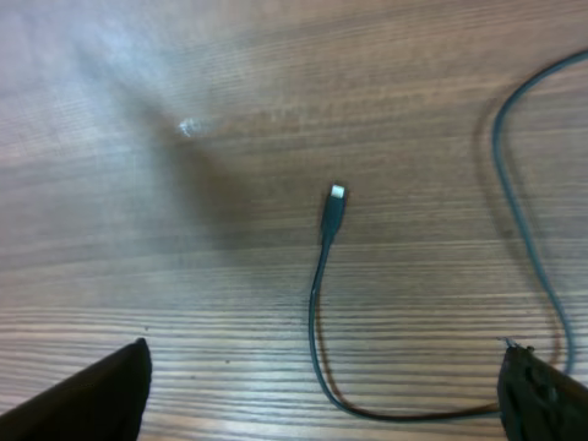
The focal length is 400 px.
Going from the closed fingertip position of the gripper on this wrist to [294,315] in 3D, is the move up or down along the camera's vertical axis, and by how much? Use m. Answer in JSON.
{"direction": "down", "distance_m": 0.033}

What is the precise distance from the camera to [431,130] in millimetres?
232

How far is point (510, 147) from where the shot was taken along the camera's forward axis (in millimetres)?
221

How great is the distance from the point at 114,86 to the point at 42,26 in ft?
0.23

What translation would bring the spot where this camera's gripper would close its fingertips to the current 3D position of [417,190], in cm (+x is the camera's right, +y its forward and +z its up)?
(6.9, 14.7, 5.3)

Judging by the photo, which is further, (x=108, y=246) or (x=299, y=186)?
(x=108, y=246)

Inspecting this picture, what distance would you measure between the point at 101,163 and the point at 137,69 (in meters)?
0.07

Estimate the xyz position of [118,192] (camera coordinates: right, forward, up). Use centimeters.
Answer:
(-12.9, 30.5, 2.0)

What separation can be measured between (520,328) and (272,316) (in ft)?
0.55

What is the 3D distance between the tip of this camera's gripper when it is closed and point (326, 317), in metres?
0.19

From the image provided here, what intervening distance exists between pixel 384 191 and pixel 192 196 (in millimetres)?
134

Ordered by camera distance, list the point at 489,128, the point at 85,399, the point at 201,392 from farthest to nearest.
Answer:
the point at 201,392 > the point at 489,128 > the point at 85,399

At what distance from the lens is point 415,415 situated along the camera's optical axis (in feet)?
0.90

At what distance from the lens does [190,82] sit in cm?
27.1

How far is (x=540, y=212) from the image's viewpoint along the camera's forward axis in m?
0.22

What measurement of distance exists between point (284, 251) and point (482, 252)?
0.13 m

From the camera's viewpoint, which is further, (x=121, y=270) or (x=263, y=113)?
(x=121, y=270)

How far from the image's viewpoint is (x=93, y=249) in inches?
12.71

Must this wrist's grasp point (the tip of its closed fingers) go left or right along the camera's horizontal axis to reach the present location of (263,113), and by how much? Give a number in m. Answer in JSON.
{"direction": "left", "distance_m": 0.026}

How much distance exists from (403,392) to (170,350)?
0.596ft

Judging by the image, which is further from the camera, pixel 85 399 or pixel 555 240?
pixel 555 240

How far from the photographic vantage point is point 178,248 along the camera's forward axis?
0.30 metres

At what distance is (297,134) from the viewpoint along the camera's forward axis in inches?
10.11

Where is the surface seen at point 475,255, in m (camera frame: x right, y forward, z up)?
(0.114, 0.240, -0.022)

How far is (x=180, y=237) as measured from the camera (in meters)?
0.30

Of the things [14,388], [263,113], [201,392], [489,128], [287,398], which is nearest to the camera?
[489,128]

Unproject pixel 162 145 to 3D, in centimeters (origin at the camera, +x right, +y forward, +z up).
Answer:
(-9.1, 28.6, 5.3)
